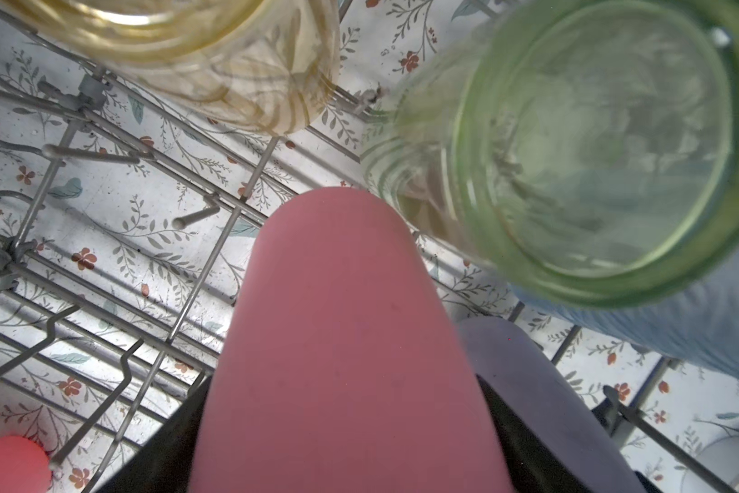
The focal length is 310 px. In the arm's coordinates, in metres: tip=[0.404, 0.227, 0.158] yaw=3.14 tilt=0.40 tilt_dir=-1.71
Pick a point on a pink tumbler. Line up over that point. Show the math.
Pink tumbler: at (2, 469)
Spot straight below the gripper: (331, 271)
Gap right in the image ~ -0.233 m
Gap up in the image ~ -0.124 m
Image right, in the arm's axes = (cos(yaw), sin(yaw)) = (cos(3.14), sin(3.14)) = (-1.000, 0.002)
Image up, in the arm's axes = (-sin(yaw), cos(yaw)) = (-0.002, -1.000)
Move = gap right * image right + gap up * image up = -0.233 * (-1.000, 0.002) + (-0.124) * (-0.002, -1.000) = (0.233, 0.124) m
Target = tip + move = (0.404, 0.227) + (0.233, 0.124) = (0.637, 0.351) m
Distance to move = sqrt(0.233**2 + 0.124**2) = 0.264 m
Lined up before the move (within 0.02 m)? 0.264 >= 0.02, so no
